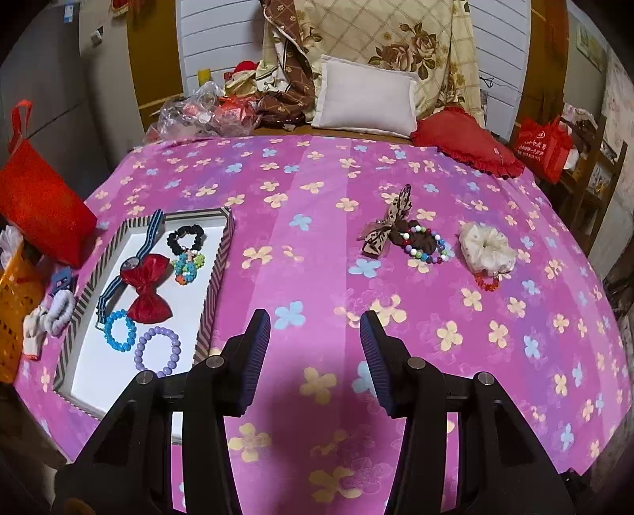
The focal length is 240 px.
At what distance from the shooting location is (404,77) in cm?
79.6

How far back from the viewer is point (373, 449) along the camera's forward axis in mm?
177

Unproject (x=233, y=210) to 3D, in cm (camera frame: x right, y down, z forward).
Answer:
(-14.3, -8.8, 42.0)

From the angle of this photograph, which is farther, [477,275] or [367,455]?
[477,275]

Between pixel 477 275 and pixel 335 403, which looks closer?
pixel 335 403

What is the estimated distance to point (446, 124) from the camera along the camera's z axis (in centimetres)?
68.6

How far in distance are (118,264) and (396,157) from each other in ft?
2.21

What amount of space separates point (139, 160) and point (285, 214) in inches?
22.58

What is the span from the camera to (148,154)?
609 millimetres

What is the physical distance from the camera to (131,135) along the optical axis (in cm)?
108.8

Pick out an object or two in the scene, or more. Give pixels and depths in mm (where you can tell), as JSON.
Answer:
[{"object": "striped tray", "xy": [220, 269], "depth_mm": 308}, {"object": "orange basket", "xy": [16, 309]}, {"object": "blue bead bracelet", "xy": [119, 331]}, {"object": "red bead bracelet", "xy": [486, 285]}, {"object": "red bow", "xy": [149, 291], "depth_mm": 277}, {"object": "black scrunchie", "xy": [186, 238], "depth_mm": 365}]

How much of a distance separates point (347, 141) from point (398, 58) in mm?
595

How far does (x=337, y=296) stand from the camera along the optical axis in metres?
0.30

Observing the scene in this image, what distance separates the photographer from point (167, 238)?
1.153ft

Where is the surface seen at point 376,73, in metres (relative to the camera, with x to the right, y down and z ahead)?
(0.266, -0.781, 0.784)

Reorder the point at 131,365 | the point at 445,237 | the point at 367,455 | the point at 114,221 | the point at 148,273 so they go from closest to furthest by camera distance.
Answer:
the point at 367,455 < the point at 131,365 < the point at 148,273 < the point at 445,237 < the point at 114,221

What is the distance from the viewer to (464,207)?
1.460ft

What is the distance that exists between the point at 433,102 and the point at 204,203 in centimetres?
100.8
